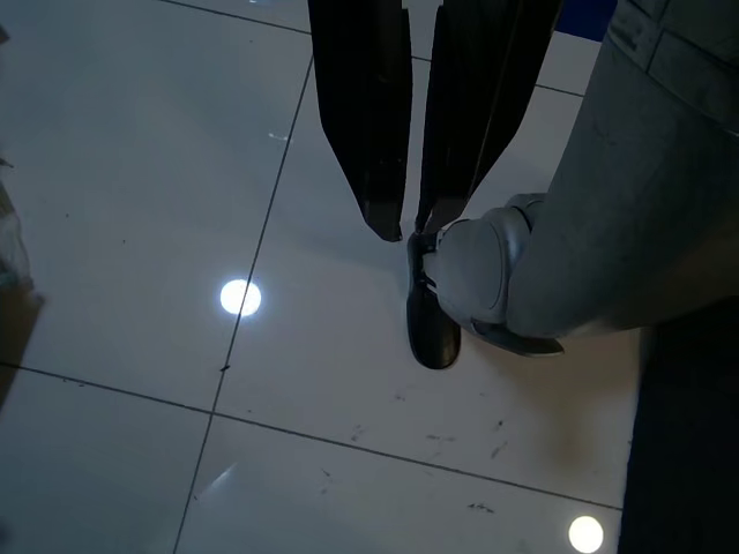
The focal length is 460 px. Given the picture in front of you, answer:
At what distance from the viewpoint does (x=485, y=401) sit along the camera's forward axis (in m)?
0.602

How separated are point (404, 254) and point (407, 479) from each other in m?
0.288

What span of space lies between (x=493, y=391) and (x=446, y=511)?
0.161m

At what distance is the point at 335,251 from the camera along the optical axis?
0.603 metres

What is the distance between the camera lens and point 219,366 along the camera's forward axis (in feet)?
1.891

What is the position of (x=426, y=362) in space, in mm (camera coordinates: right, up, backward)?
(72, -98, -584)

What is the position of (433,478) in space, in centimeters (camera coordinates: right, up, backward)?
(8.1, -24.5, -58.2)

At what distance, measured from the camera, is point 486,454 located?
1.941 feet

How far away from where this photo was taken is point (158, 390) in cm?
56.7

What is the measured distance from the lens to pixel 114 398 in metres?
0.561

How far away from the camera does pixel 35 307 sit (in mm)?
577

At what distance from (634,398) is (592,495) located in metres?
0.138

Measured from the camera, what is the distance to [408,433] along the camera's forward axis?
590 millimetres

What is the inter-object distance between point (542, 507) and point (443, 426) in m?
0.160

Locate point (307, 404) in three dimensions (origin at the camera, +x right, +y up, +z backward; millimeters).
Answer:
(-79, -151, -584)

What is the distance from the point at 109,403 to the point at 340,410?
0.933 ft

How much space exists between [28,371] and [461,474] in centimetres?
56.0

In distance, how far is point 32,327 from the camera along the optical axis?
22.57 inches
